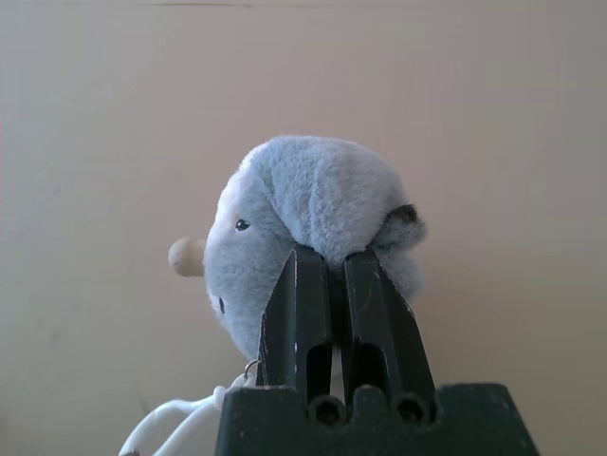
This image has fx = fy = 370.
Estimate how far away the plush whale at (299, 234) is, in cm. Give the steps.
Actual size: about 6.9 cm
Edge pixels: (204, 270), (404, 195)
Size in pixels = sqrt((404 - 204)^2 + (270 - 195)^2) = 214 px
Distance from the camera = focal length * actual size / size in pixels = 370 * 6.9 / 214 = 11.9 cm
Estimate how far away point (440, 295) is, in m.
0.162
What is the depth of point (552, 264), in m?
0.163
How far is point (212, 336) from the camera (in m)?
0.164
